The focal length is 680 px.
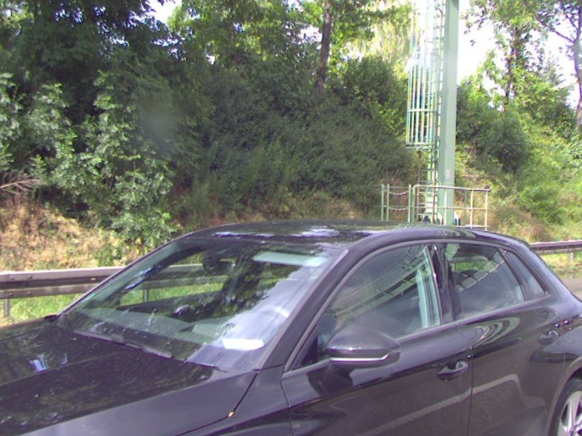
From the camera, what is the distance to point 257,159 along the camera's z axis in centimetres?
1600

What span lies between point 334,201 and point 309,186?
0.81 meters

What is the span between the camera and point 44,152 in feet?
43.5

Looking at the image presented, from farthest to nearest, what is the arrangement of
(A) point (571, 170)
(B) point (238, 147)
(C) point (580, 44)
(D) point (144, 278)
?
1. (C) point (580, 44)
2. (A) point (571, 170)
3. (B) point (238, 147)
4. (D) point (144, 278)

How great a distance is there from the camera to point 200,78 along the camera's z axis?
61.1 feet

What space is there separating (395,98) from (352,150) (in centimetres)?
420

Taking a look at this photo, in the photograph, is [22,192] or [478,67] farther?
[478,67]

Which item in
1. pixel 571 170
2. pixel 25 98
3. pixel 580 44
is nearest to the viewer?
pixel 25 98

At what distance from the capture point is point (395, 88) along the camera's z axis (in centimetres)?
2275

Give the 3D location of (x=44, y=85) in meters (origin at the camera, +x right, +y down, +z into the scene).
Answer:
(-4.35, -2.26, 11.59)

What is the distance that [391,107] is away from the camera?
2257cm

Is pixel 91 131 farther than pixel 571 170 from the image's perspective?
No

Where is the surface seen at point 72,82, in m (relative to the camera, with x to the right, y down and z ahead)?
(-4.43, -2.64, 13.33)

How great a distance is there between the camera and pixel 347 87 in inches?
967

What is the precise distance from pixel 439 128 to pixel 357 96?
18.9 feet

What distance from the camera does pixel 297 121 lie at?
18.8 metres

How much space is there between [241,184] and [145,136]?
11.4 ft

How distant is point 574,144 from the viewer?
3230cm

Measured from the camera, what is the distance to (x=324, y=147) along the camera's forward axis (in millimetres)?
19270

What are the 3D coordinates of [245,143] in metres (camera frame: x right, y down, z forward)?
(-1.23, -1.90, 17.92)

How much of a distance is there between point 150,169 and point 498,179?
16.3 metres

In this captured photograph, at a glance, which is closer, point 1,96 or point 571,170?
point 1,96

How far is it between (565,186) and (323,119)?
10.7 m
